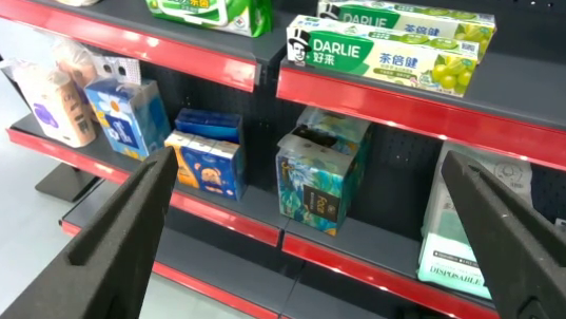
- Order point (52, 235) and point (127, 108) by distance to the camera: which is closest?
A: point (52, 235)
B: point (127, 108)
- B: point (127, 108)
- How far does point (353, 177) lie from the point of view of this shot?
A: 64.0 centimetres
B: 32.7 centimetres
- A: 64.0 centimetres
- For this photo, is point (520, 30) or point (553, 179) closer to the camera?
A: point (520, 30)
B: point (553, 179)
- A: point (520, 30)
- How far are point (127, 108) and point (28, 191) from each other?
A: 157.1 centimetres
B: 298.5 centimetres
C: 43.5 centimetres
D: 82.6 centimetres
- D: 82.6 centimetres
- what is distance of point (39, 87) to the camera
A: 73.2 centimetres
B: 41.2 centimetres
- A: 73.2 centimetres
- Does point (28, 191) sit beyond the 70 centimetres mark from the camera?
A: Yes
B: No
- A: Yes
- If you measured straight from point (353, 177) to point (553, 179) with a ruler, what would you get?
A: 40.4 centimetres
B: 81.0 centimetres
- A: 40.4 centimetres
